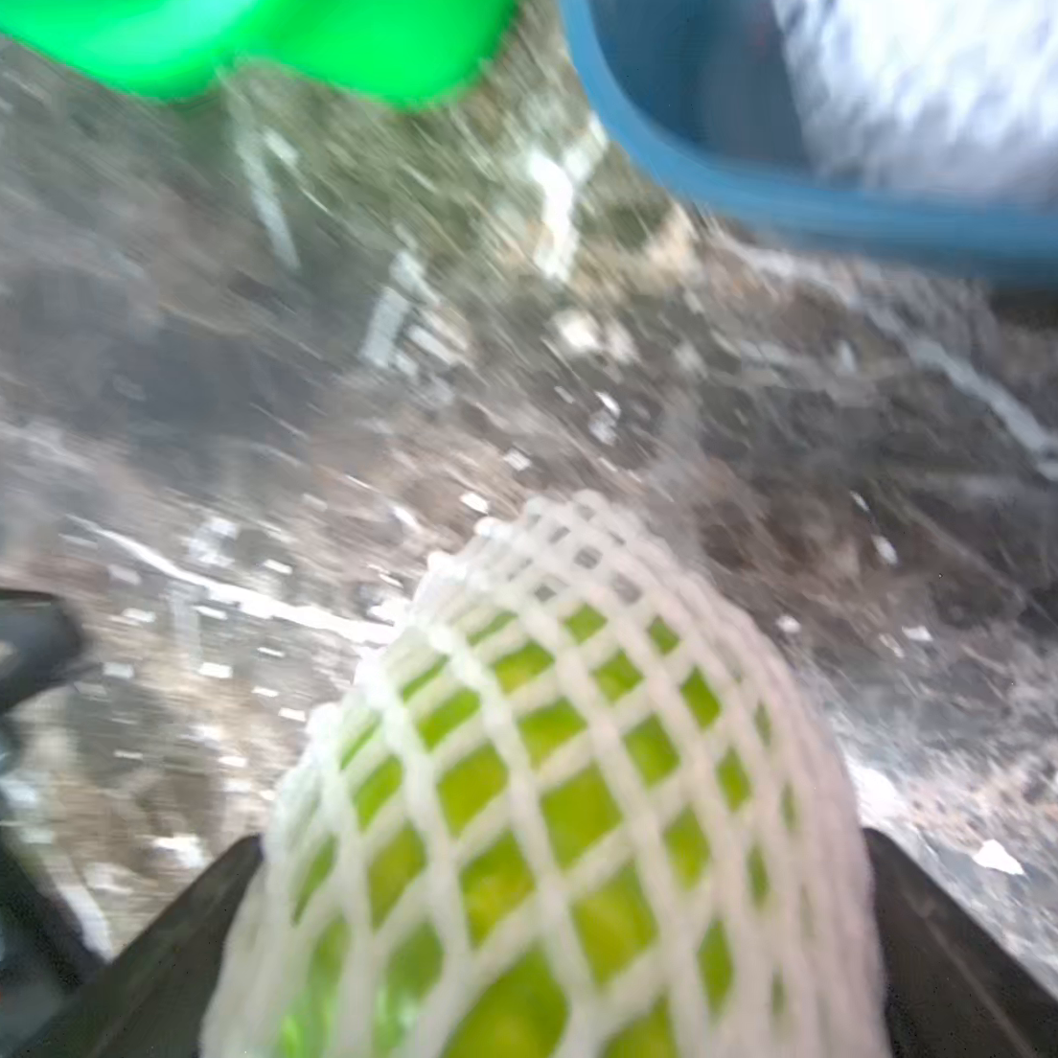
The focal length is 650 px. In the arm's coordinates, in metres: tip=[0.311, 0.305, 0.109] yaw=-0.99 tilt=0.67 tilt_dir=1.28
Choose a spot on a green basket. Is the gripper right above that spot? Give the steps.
Green basket: at (368, 0)
Where the gripper would land: (704, 712)
Error right in the picture ≈ -0.063 m
Error up in the picture ≈ 0.162 m
Picture right, in the arm's axes = (cos(yaw), sin(yaw)) = (cos(-0.99), sin(-0.99)) = (0.549, -0.836)
Picture up, in the arm's axes = (-sin(yaw), cos(yaw)) = (0.836, 0.549)
Move = error right * picture right + error up * picture up = -0.063 * (0.549, -0.836) + 0.162 * (0.836, 0.549) = (0.101, 0.142) m
Goal = tip + move = (0.311, 0.305) + (0.101, 0.142) = (0.412, 0.447) m
Distance to move = sqrt(0.101^2 + 0.142^2) = 0.174 m
Lined up (within 0.02 m)? 0.174 >= 0.02, so no
